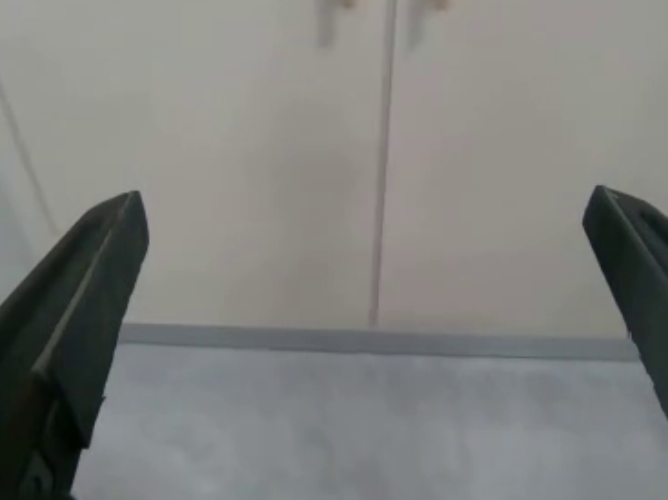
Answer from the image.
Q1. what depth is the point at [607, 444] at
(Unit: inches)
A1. 32.3 inches.

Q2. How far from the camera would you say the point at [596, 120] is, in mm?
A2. 622 millimeters.

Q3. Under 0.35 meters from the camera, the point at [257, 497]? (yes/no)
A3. No.

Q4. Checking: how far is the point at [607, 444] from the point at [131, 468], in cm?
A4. 65.2 centimeters.

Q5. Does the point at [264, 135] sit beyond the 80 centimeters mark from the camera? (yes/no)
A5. No.

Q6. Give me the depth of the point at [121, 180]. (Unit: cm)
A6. 68.6 centimeters.

